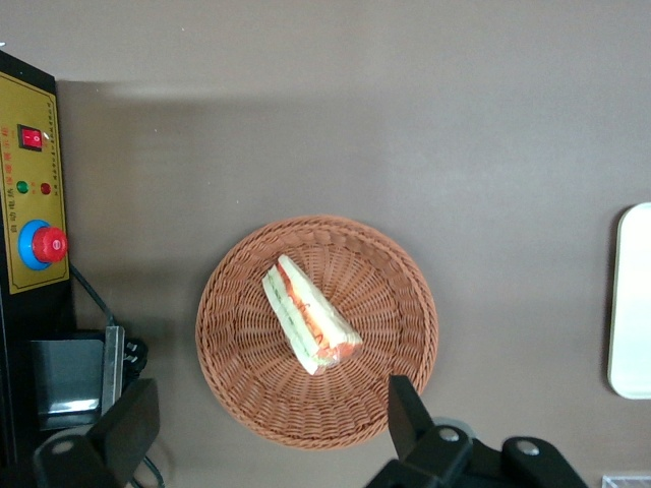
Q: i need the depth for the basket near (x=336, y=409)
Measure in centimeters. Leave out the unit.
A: 52.3
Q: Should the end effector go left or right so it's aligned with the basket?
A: right
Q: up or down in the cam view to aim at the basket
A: down
